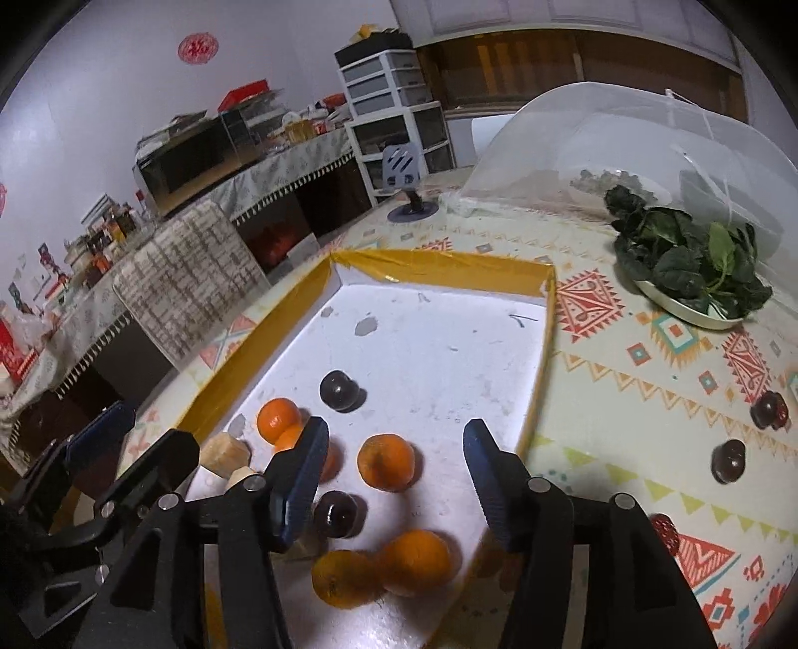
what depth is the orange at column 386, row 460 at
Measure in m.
0.156 m
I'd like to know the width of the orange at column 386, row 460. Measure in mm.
32 mm
